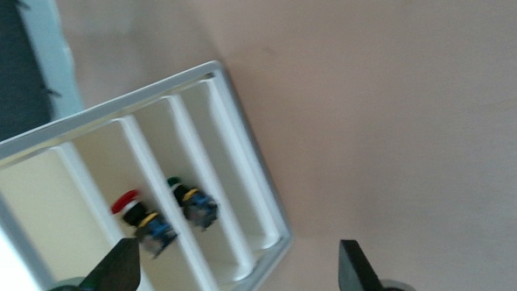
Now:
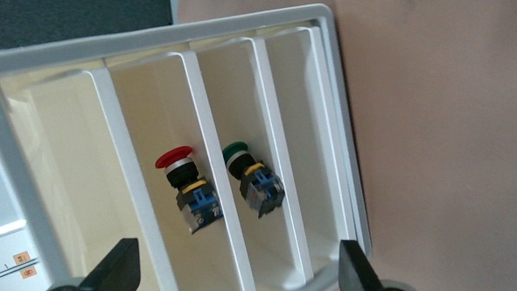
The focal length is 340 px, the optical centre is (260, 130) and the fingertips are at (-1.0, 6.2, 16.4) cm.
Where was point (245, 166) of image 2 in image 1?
[182, 195]
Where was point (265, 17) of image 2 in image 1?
[177, 78]
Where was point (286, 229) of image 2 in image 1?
[226, 234]
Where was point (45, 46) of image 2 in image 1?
[20, 135]
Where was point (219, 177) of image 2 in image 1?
[168, 206]
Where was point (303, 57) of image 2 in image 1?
[207, 101]
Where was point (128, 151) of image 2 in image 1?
[99, 200]
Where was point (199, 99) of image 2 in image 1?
[142, 149]
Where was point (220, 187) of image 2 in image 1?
[170, 213]
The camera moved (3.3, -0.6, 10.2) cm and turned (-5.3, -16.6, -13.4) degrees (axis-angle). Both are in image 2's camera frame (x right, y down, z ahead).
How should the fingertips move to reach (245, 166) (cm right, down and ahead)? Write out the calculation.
Same point in image 1: (182, 195)
Lens distortion: small
With the camera's turn undone = (182, 195) rotated by (5.3, 16.6, 13.4) degrees = (273, 154)
Shift in x = 273 - 245 = 28 px
Pixels from centre = 273 - 260 = 13 px
Depth = (focal length × move right - pixels from centre × move ahead) / shift = (340 × 3.3 - 13 × 10.2) / 28 = (1122 - 132.6) / 28 = 989.4 / 28 = 35.3 cm
Right of the camera = (x - centre x) × depth / focal length = (245 - 260) × 35.3 / 340 = -1.6 cm
Down from the camera = (y - centre y) × depth / focal length = (166 - 130) × 35.3 / 340 = 3.7 cm
Offset = (right, down, depth) - fingertips = (-1.6, 3.7, 35.3) - (-1.0, 6.2, 16.4) = (-0.6, -2.5, 18.9) cm
Would the fingertips close on that exact spot? no
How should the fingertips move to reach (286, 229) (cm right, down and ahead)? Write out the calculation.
Same point in image 1: (226, 234)
Lens distortion: small
With the camera's turn undone = (226, 234) rotated by (5.3, 16.6, 13.4) degrees = (305, 202)
Shift in y = 202 - 229 = -27 px
Pixels from centre = 202 - 130 = 72 px
Depth = (focal length × move down - pixels from centre × move ahead) / shift = (340 × (-0.6) - 72 × 10.2) / (-27) = (-204 - 734.4) / (-27) = -938.4 / (-27) = 34.8 cm
Right of the camera = (x - centre x) × depth / focal length = (286 - 260) × 34.8 / 340 = 2.7 cm
Down from the camera = (y - centre y) × depth / focal length = (229 - 130) × 34.8 / 340 = 10.1 cm
Offset = (right, down, depth) - fingertips = (2.7, 10.1, 34.8) - (-1.0, 6.2, 16.4) = (3.7, 3.9, 18.4) cm
Would the fingertips close on that exact spot? no
